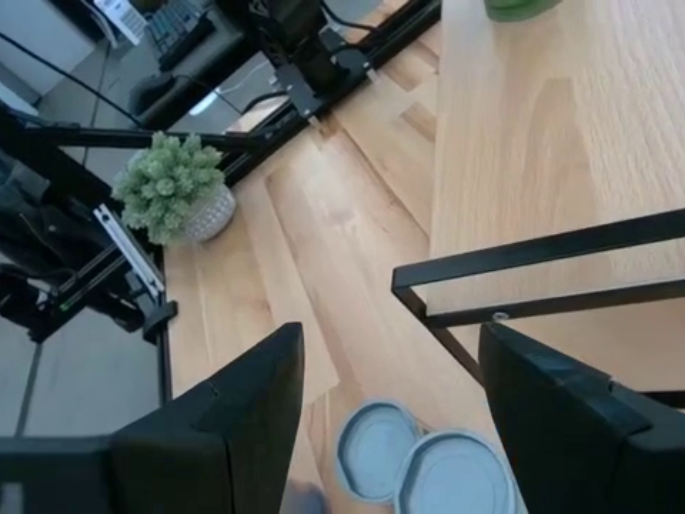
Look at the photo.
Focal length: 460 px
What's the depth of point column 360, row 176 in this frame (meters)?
About 0.558 meters.
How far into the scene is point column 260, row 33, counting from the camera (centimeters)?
About 61.8 centimeters.
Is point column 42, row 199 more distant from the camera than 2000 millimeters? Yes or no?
No.
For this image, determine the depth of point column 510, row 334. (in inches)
About 3.8 inches.
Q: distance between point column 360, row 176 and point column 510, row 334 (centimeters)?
About 47.5 centimeters.
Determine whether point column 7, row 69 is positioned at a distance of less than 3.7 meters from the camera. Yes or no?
No.
